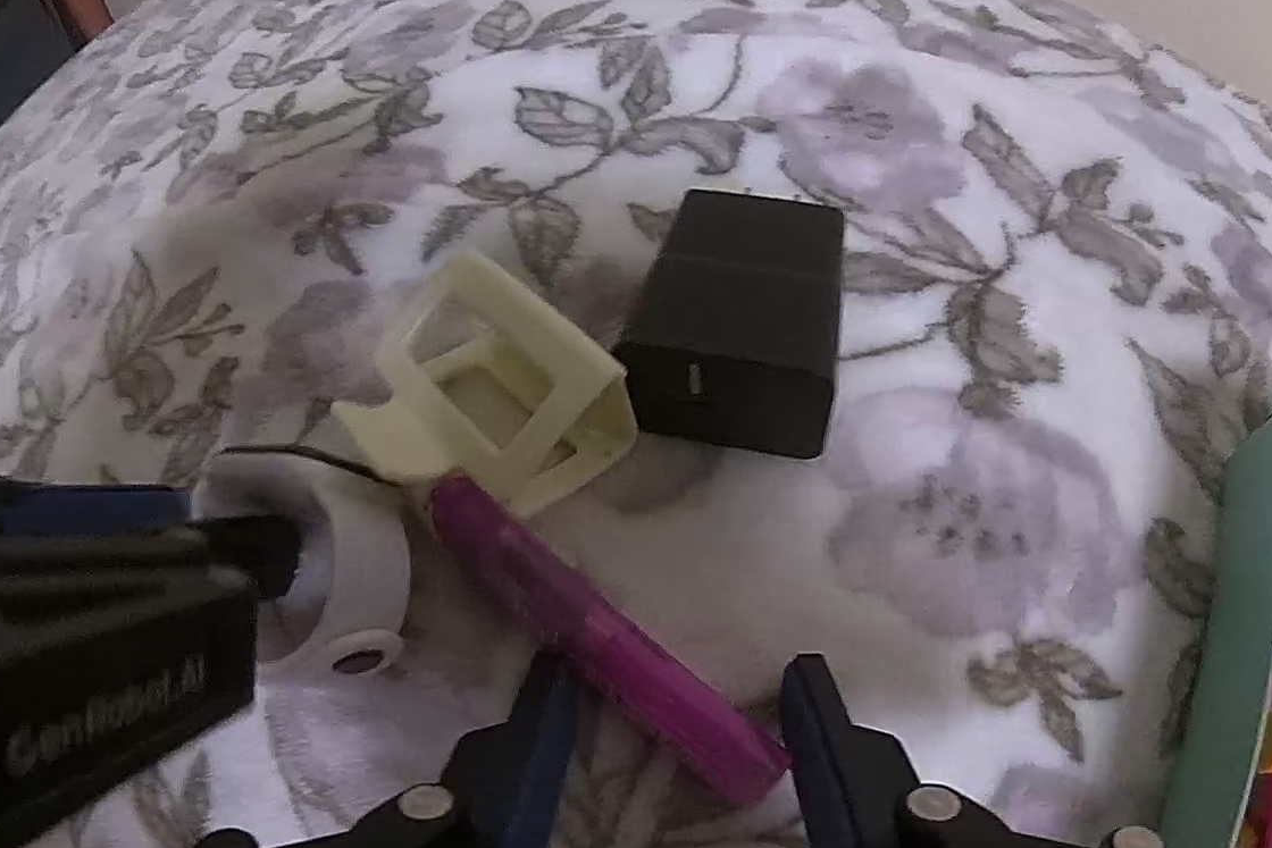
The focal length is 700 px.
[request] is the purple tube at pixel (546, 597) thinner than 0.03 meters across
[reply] yes
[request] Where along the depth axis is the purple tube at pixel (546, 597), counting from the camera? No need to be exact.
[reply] around 12 centimeters
